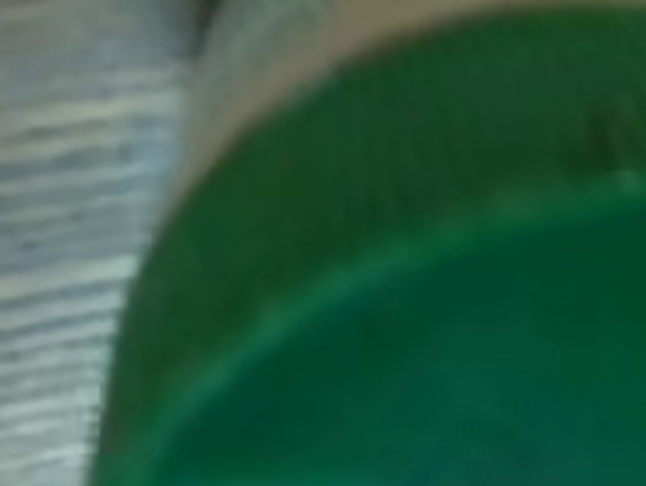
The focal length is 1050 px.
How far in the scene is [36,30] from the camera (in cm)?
13.0

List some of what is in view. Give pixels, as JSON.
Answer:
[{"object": "green-lidded jar", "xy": [618, 442]}]

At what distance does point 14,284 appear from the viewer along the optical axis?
0.484 feet

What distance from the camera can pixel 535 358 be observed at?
5.7cm

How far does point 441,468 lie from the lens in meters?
0.059

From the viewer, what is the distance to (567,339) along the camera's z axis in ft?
0.186

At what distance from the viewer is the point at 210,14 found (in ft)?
0.422
